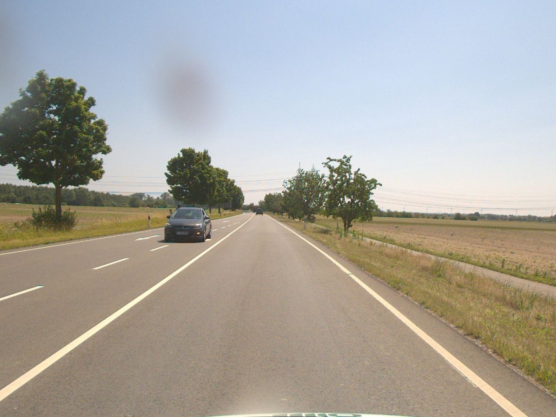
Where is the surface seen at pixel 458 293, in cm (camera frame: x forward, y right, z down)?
(1089, 351, 157)

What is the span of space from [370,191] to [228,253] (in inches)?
976

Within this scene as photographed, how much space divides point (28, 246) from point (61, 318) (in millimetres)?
14950

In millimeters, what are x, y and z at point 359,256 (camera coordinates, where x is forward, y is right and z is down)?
(18414, 2679, 1515)

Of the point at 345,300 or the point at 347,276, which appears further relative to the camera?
the point at 347,276

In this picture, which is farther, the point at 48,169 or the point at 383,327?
the point at 48,169

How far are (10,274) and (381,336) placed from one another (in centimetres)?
928

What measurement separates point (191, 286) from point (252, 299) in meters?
1.99

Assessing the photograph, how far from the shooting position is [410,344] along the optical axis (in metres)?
6.44

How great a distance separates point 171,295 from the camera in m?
9.89

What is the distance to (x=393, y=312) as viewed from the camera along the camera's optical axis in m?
8.46

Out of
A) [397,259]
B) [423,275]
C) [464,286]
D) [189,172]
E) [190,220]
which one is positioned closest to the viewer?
[464,286]

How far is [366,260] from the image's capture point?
16.8 meters

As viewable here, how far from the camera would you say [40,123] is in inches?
1205

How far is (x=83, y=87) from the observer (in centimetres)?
3350

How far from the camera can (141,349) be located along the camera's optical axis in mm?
6213

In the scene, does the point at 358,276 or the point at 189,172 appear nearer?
the point at 358,276

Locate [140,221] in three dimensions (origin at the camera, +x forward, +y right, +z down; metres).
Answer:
(45.54, -11.10, 1.01)

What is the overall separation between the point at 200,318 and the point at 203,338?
1.20 meters

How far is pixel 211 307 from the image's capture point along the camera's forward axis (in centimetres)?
873

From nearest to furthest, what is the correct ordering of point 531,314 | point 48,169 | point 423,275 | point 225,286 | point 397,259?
point 531,314 → point 225,286 → point 423,275 → point 397,259 → point 48,169

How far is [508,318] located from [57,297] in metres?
7.09

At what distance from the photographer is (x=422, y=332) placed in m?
7.15
